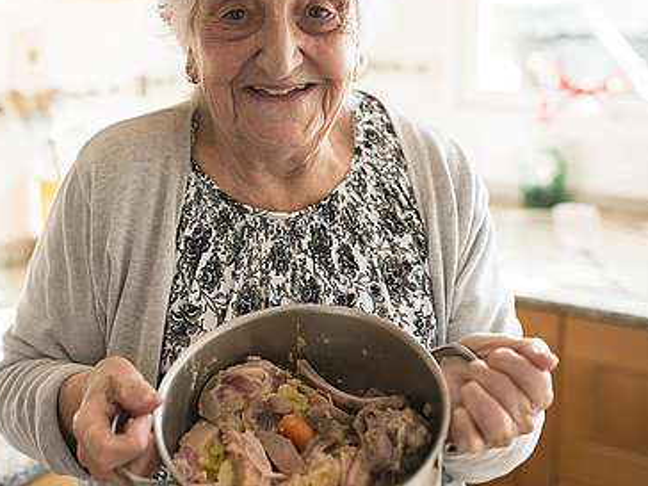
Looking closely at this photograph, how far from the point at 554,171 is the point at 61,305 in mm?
1667

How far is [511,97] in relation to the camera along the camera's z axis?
98.0 inches

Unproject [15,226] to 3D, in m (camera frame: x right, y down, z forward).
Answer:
(-0.71, -0.04, 1.98)

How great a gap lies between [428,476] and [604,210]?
180 cm

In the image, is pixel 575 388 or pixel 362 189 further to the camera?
pixel 575 388

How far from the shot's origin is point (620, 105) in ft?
7.70

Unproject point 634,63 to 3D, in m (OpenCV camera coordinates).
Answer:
(0.81, -0.47, 2.36)

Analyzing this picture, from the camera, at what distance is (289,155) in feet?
3.37

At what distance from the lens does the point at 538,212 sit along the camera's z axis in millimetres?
2411

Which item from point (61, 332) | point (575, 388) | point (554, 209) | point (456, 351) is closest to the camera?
point (456, 351)

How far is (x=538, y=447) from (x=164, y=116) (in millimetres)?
1198

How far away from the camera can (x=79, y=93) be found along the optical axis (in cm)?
206

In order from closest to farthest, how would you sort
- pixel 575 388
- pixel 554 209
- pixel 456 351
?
pixel 456 351
pixel 575 388
pixel 554 209

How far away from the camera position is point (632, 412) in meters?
1.80

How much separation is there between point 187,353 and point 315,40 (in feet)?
1.27

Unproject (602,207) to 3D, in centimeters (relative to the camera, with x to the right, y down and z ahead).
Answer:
(74, -10, 239)

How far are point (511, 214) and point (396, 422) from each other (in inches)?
66.1

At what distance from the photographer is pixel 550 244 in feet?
7.15

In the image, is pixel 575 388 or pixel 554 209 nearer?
pixel 575 388

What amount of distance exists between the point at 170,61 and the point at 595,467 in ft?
4.66

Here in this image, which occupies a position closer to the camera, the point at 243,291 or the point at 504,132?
the point at 243,291

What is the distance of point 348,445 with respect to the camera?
826 millimetres

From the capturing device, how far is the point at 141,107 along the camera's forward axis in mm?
2247
